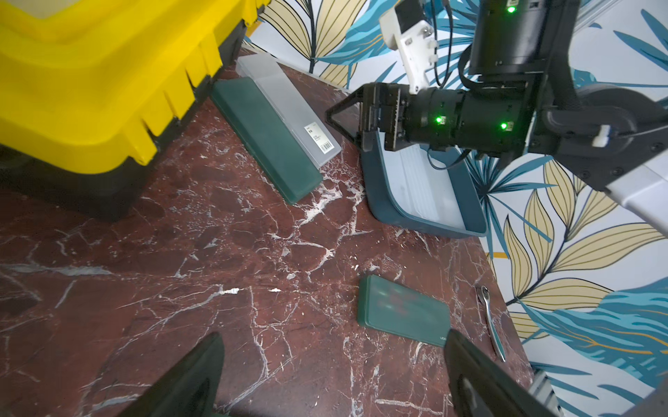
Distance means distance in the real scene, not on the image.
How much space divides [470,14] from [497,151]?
19.05 inches

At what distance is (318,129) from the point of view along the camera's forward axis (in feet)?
1.373

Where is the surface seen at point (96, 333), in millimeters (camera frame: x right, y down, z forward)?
(-203, 102, 200)

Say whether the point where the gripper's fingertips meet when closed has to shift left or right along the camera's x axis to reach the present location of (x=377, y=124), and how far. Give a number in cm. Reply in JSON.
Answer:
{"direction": "right", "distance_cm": 4.9}

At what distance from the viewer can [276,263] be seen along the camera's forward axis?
0.314 metres

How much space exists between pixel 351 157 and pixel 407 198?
145mm

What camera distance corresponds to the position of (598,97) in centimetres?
18.8

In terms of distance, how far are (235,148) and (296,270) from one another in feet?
0.617

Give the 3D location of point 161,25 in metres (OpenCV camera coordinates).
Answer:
(-0.108, -0.106, 0.146)

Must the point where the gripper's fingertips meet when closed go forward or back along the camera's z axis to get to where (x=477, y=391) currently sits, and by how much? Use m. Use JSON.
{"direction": "back", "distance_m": 0.021}

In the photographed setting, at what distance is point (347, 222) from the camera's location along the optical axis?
1.354 ft

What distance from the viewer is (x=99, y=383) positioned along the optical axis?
0.626 feet

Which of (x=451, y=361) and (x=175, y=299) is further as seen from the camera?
(x=175, y=299)

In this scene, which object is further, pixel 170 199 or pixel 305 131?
pixel 305 131

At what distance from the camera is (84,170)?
0.423 feet

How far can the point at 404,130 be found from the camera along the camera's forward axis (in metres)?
0.276

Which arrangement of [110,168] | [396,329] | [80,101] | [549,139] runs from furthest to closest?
[396,329]
[549,139]
[110,168]
[80,101]

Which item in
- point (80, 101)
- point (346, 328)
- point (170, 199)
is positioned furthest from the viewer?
point (346, 328)

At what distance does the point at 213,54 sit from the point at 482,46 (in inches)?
9.28

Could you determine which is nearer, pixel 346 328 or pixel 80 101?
pixel 80 101

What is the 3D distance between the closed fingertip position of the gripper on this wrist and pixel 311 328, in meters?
0.236

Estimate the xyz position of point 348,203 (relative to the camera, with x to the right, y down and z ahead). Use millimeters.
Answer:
(27, -7, 433)

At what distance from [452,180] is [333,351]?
1.785ft

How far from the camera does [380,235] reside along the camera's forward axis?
17.85 inches

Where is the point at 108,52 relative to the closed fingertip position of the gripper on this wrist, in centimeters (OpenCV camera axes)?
(-11.1, -12.2, 2.0)

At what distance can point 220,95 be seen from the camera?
0.333 metres

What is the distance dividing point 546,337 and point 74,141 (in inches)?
36.33
